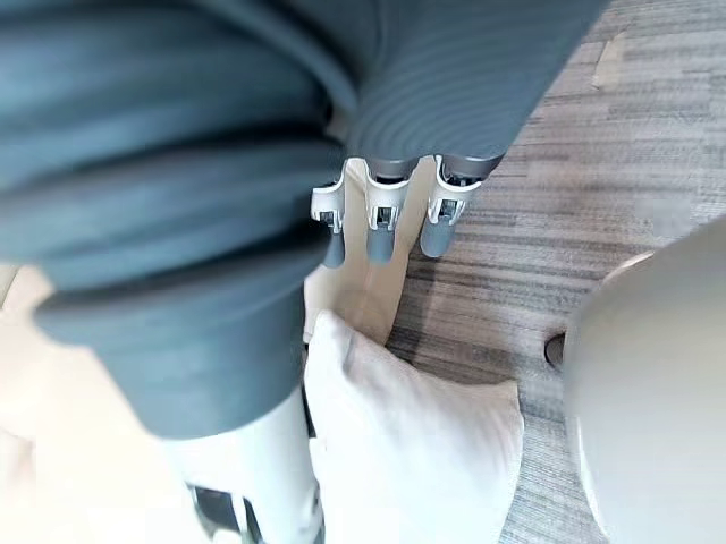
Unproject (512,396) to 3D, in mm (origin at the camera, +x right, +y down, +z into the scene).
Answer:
(234, 164, 508)

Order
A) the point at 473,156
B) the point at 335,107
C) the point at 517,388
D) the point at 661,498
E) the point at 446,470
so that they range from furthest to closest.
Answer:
the point at 517,388, the point at 446,470, the point at 661,498, the point at 473,156, the point at 335,107

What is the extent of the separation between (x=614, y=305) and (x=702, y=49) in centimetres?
61.1

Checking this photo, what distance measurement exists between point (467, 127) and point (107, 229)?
0.073m

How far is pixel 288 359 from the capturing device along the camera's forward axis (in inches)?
2.97

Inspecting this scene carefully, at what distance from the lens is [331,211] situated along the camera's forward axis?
0.431 feet

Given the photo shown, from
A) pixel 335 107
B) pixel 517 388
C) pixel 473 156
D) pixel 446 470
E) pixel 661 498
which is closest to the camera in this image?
pixel 335 107

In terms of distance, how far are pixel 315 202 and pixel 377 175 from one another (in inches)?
1.08

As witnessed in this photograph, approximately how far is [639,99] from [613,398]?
1.893ft

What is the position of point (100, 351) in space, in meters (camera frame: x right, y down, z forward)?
(-0.045, 0.012, 0.061)

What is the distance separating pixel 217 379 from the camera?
66mm

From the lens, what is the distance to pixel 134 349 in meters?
0.060

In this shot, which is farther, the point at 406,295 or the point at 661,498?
the point at 406,295

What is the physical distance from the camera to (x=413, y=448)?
1.200ft

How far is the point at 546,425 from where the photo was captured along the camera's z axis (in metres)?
0.487

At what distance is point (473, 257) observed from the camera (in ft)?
1.887

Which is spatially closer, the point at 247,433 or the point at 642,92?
the point at 247,433

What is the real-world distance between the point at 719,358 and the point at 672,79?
60.0cm

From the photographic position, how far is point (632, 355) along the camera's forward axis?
0.160 meters

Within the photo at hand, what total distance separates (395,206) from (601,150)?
54.6 centimetres

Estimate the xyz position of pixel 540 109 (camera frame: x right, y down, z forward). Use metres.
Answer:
(0.316, -0.299, 0.578)

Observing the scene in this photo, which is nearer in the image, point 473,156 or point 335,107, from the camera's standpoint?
point 335,107

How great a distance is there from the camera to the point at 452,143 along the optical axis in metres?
0.082
